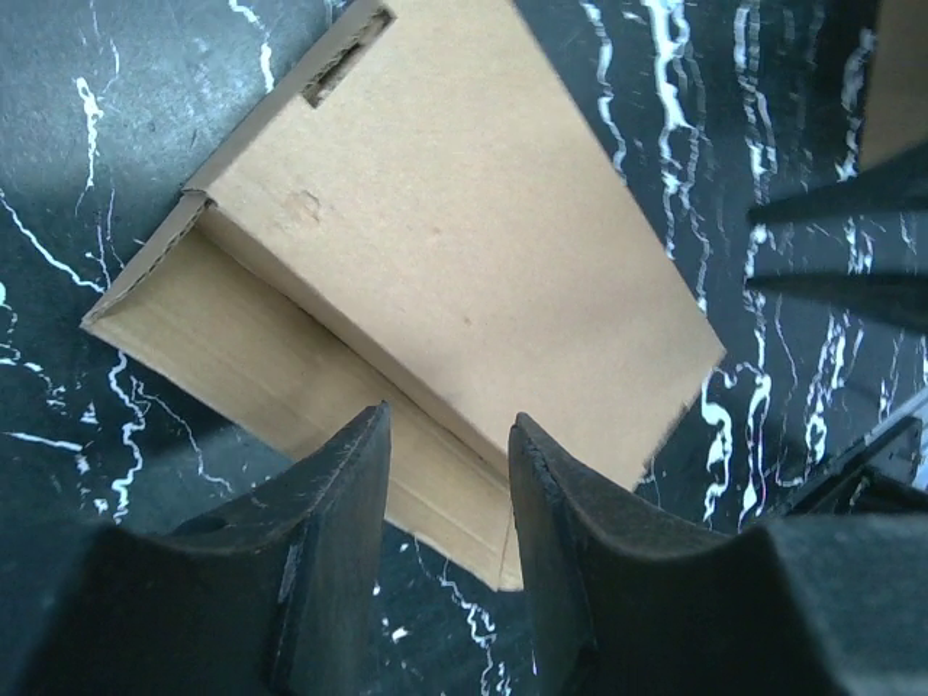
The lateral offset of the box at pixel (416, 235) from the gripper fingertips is 0.8 cm left.
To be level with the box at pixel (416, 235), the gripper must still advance 3.7 cm.
